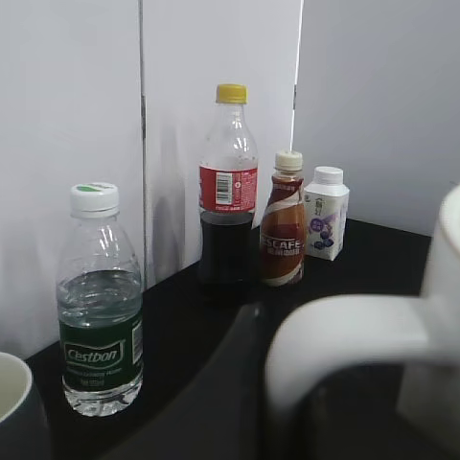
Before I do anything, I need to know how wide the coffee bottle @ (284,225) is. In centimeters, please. My estimate is 5.1 centimeters.
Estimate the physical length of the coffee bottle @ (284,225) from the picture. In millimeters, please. Maybe 162 millimeters.
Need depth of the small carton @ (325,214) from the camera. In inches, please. The depth is 26.0 inches.
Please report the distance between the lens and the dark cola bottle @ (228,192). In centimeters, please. Maybe 48.6 centimeters.
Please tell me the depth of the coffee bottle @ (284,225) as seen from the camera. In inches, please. Estimated at 22.1 inches.
